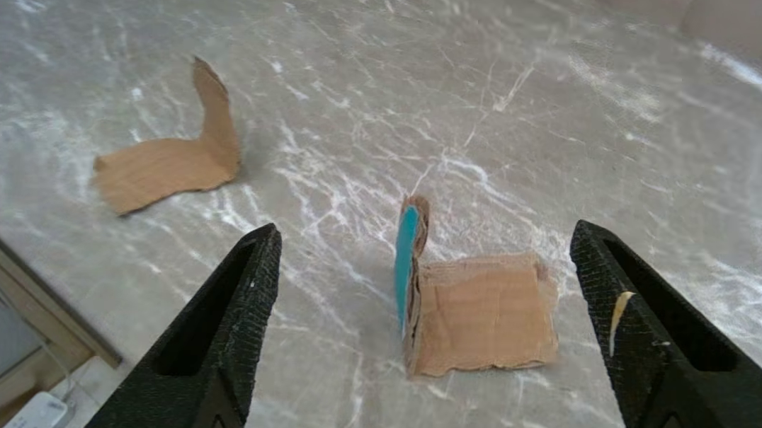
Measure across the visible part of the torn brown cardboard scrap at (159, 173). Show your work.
True span: about 8.6 cm
Opposite edges: (120, 214), (228, 103)
Apparent span = sqrt((228 - 120)^2 + (214 - 103)^2) = 155 px
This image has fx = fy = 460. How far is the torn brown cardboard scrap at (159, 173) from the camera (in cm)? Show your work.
Depth = focal length * true span / apparent span = 460 * 8.6 / 155 = 25.5 cm
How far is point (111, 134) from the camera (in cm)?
29.5
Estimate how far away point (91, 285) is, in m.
0.228
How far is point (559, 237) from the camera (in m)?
0.266
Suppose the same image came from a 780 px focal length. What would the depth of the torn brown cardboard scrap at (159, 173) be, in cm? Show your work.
Depth = focal length * true span / apparent span = 780 * 8.6 / 155 = 43.3 cm
